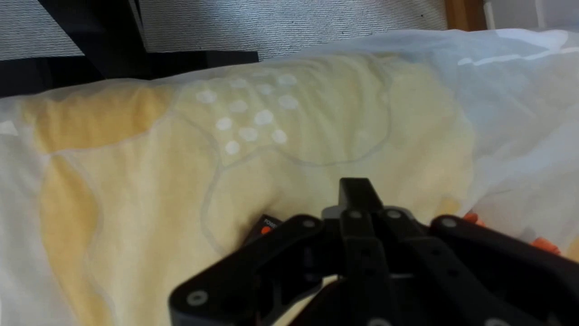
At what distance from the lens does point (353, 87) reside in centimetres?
31.5

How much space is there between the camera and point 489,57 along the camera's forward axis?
36.4cm

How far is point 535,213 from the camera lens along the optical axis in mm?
374

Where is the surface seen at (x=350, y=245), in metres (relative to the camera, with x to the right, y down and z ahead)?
(0.018, 0.025, 0.100)

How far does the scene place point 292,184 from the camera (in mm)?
290

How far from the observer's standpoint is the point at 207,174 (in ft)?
0.896

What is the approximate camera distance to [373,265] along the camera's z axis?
0.299 feet

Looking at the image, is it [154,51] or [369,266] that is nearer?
[369,266]

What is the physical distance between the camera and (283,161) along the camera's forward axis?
0.290 metres

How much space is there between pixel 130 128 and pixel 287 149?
0.420 ft

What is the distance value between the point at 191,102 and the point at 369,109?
0.162 metres

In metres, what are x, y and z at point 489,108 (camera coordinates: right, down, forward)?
(0.211, -0.060, 0.354)

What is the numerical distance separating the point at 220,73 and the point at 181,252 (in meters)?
0.163

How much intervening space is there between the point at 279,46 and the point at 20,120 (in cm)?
81.1

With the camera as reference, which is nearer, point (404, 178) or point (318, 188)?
point (318, 188)

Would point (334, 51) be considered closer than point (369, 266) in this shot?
No

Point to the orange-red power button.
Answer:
[265, 230]

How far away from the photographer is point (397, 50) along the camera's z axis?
0.355m
